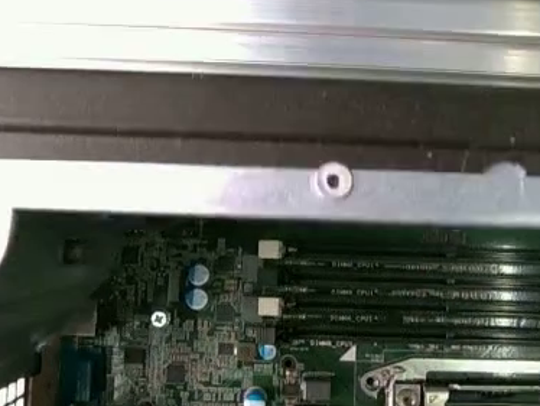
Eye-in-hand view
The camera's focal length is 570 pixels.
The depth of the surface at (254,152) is 0.075 meters.
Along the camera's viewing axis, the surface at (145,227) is 0.223 meters out.
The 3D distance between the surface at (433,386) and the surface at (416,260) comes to 0.047 meters.
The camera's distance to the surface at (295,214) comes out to 0.075 meters.
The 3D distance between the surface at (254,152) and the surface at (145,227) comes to 0.156 meters.
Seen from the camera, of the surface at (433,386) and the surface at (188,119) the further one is the surface at (433,386).
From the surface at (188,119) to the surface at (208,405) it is 0.169 meters.
